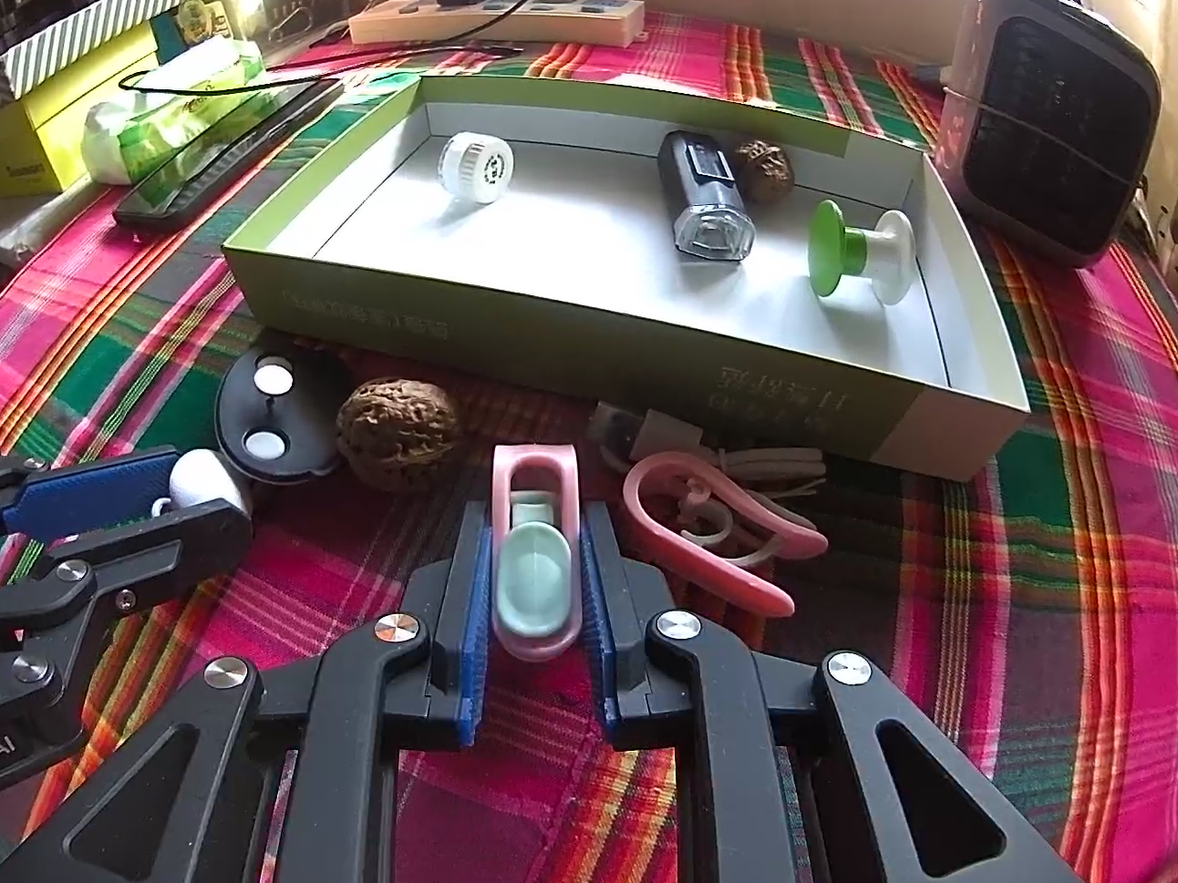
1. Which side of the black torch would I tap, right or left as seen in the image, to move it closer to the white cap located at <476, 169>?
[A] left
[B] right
[B]
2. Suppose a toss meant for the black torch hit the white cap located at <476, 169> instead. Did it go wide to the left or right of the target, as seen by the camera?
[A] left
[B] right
[A]
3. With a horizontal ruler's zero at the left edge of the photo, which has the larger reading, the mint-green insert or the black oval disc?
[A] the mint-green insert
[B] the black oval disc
[A]
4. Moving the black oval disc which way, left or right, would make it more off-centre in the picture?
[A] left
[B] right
[A]
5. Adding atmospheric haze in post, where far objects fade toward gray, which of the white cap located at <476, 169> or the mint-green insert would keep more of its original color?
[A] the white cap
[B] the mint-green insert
[B]
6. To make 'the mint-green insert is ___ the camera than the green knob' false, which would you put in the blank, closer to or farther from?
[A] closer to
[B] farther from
[B]
